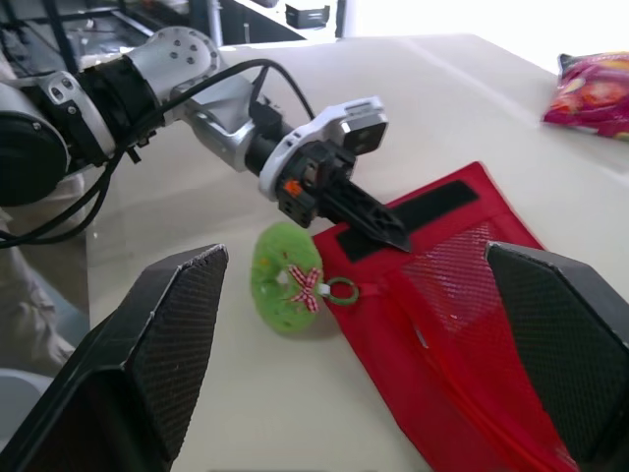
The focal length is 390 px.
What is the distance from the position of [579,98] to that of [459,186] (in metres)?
0.338

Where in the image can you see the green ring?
[288,287]

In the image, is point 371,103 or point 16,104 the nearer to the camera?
point 16,104

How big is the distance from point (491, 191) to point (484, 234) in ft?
0.142

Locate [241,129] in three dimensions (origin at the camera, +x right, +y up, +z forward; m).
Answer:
(-0.057, 0.082, 0.298)

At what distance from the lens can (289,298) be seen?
266 millimetres

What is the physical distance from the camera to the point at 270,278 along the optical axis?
0.899ft

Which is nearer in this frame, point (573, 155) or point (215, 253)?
point (215, 253)

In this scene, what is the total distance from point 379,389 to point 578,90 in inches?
20.18

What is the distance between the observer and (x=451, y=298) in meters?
0.269

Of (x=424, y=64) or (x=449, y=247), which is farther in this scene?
(x=424, y=64)

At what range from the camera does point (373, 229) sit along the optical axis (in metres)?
0.278

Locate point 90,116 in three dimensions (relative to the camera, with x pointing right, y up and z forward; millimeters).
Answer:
(-157, 83, 267)

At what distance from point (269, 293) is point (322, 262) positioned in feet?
0.144

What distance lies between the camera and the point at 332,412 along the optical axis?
238 mm

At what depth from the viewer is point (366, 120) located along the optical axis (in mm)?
306

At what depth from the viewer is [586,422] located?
0.214ft

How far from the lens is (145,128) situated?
0.969 ft
